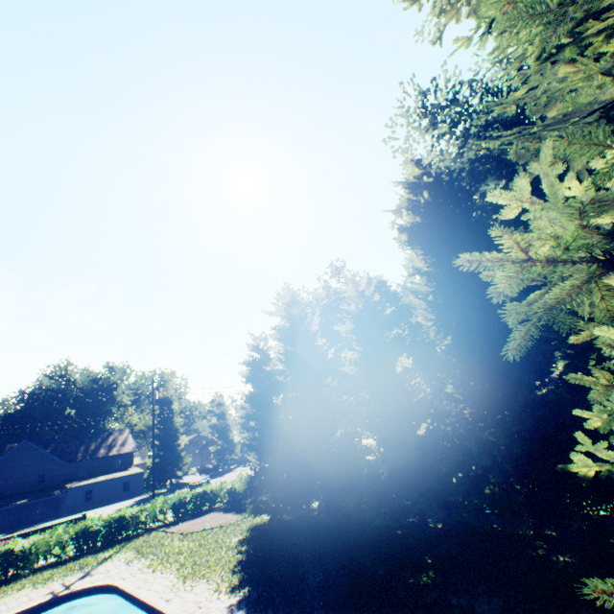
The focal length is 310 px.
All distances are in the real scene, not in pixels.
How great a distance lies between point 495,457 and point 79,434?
7488 cm

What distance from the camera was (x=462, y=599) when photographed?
8.22 metres

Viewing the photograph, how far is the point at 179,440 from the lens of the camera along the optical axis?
5203 centimetres

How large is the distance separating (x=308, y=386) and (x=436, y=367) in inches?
318

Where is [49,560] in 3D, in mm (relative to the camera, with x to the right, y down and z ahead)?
(-16807, 16557, 20031)

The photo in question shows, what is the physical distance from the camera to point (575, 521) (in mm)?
7930

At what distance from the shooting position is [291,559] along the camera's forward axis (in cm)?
1294

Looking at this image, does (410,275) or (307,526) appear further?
(307,526)

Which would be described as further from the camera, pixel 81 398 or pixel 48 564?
pixel 81 398

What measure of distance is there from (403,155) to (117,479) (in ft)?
194

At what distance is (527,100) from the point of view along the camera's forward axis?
346 inches

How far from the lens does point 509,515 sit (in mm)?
12609

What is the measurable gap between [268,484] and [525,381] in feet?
49.8

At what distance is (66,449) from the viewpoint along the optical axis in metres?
51.0

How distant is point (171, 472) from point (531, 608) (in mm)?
53505

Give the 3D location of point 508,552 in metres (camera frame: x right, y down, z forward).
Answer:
(6.56, 7.97, 9.98)

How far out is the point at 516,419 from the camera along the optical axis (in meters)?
11.5

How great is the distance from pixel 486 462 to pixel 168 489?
5411cm

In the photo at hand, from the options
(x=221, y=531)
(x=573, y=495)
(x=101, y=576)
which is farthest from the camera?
(x=221, y=531)

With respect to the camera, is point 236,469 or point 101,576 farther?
point 236,469

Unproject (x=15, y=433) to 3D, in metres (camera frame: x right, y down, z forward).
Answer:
(-52.61, 22.79, 55.47)

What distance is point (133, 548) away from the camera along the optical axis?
63.2ft

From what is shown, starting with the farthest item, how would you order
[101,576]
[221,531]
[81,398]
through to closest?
[81,398], [221,531], [101,576]
